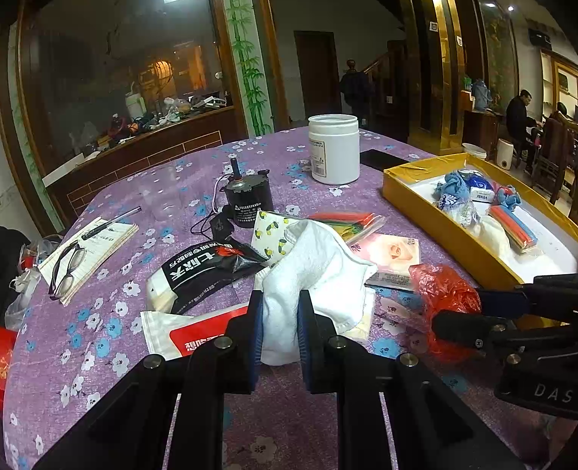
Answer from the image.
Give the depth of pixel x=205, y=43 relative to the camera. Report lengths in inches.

~32.8 inches

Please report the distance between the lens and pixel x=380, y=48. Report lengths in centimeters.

~309.3 centimeters

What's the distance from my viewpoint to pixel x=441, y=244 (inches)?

~8.2 inches

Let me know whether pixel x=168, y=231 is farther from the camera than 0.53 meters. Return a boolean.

false

